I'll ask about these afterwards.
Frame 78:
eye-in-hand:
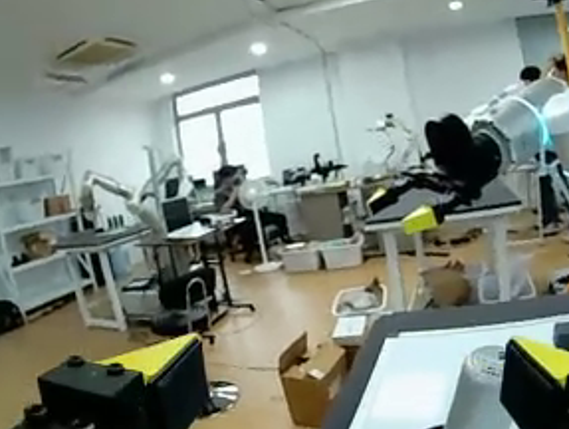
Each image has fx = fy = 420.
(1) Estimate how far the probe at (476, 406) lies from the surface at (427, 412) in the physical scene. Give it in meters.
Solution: 0.28 meters.
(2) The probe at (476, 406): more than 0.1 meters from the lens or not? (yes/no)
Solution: Yes.
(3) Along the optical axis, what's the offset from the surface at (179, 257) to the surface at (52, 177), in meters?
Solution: 1.46 meters.
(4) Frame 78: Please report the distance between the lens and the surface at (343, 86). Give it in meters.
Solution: 5.30 meters.
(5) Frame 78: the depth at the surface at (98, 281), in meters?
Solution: 4.99 meters.
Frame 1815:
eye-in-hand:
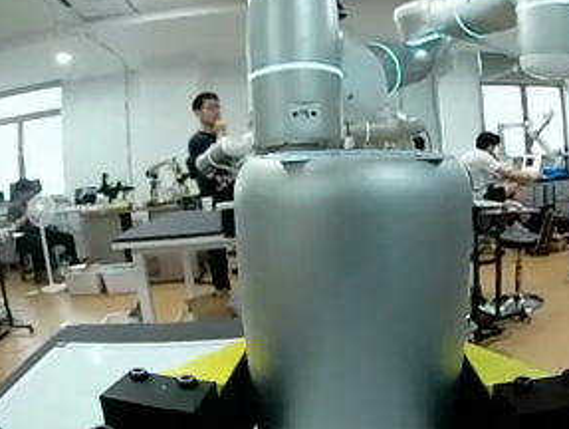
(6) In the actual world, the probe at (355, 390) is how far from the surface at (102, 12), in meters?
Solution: 4.25 meters.
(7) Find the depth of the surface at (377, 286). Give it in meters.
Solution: 0.08 meters.
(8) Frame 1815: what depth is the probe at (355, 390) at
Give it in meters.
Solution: 0.08 meters.
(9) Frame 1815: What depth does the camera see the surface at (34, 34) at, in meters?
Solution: 3.53 meters.
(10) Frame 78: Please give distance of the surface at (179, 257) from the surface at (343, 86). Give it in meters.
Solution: 3.34 meters.
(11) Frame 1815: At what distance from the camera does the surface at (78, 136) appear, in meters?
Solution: 5.23 meters.
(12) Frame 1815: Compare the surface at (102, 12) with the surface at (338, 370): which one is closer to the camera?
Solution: The surface at (338, 370).
